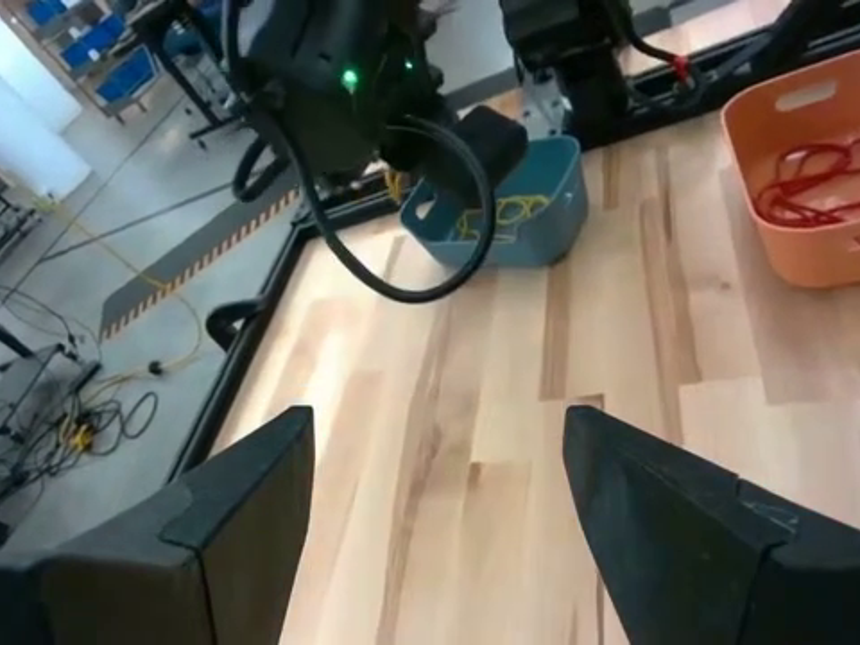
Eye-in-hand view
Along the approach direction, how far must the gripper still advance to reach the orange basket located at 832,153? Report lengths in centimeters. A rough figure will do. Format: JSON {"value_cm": 32}
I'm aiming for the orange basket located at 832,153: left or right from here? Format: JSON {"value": "right"}
